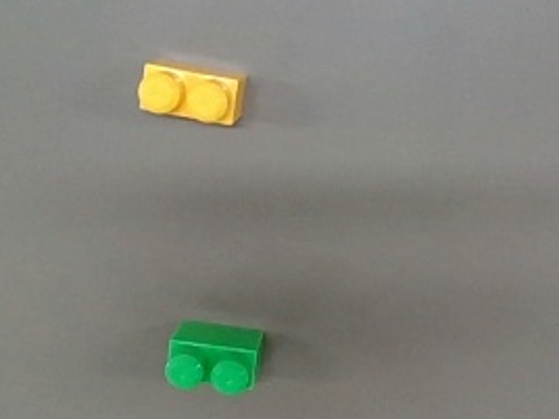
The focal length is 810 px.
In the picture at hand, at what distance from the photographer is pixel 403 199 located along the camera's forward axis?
0.584m

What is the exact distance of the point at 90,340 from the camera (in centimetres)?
64.0

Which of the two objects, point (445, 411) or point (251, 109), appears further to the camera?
point (445, 411)

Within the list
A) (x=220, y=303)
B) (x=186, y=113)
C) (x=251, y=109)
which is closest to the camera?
(x=186, y=113)

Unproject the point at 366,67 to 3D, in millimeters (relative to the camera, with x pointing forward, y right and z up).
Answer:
(563, 61, 100)

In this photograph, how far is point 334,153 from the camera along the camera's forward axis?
581 millimetres

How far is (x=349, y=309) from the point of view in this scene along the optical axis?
0.611 m

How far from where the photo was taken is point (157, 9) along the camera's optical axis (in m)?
0.568

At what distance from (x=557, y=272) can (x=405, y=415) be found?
16.3cm

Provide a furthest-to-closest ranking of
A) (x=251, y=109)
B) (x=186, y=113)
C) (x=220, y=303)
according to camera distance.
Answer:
1. (x=220, y=303)
2. (x=251, y=109)
3. (x=186, y=113)

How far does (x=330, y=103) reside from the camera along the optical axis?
1.877ft

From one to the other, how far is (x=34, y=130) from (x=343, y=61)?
22.7cm

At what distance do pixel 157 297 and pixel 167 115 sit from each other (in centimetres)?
13.9

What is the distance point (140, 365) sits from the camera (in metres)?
0.642

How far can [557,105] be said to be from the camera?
1.818 feet

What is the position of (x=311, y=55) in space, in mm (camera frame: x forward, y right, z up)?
(565, 23, 108)

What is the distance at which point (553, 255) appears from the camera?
583 millimetres

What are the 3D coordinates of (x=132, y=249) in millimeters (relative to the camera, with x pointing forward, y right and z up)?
(617, -107, -29)

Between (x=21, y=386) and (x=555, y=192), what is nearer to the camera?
(x=555, y=192)

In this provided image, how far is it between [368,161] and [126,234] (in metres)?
0.187

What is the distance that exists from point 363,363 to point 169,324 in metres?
0.151

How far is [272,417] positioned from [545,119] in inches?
12.20

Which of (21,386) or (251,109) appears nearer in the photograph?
(251,109)
